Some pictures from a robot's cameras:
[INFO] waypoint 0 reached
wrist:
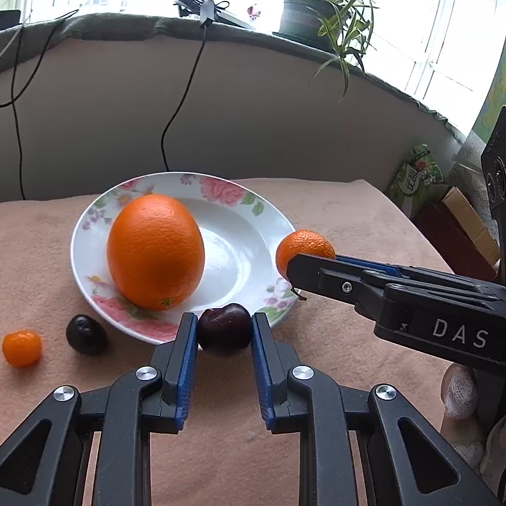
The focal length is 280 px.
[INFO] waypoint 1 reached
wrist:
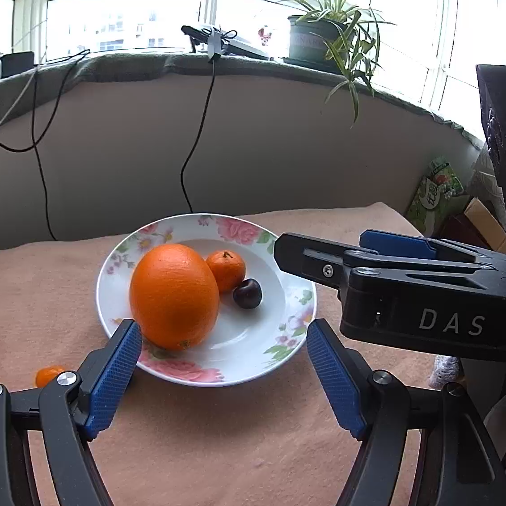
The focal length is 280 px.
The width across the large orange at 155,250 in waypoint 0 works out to 6.1 cm.
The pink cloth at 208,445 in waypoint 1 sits 14.5 cm from the camera.
